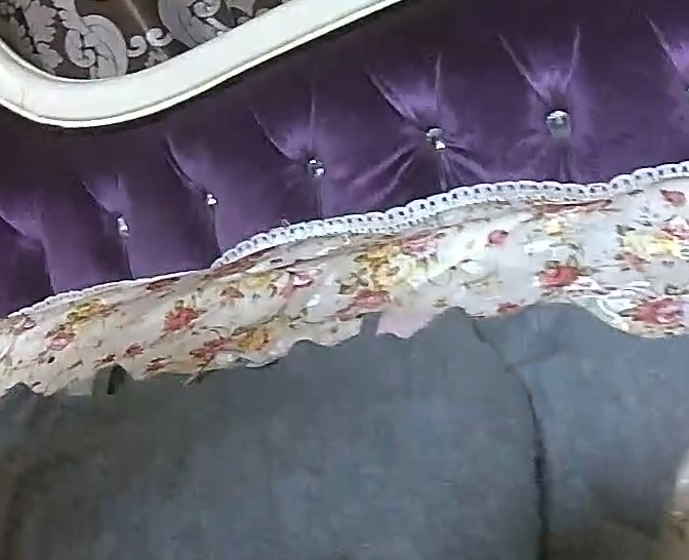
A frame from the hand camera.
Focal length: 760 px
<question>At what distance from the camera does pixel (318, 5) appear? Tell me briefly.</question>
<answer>Pixel (318, 5) sits about 22.1 inches away.</answer>
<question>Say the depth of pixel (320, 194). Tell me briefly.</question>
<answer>It's roughly 22.6 inches from the lens.</answer>
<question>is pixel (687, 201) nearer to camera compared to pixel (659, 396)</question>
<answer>No</answer>
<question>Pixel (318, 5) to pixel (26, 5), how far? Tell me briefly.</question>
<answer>It's about 11.9 inches.</answer>
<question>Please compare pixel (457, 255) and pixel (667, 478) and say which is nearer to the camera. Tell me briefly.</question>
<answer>The closer one is pixel (667, 478).</answer>
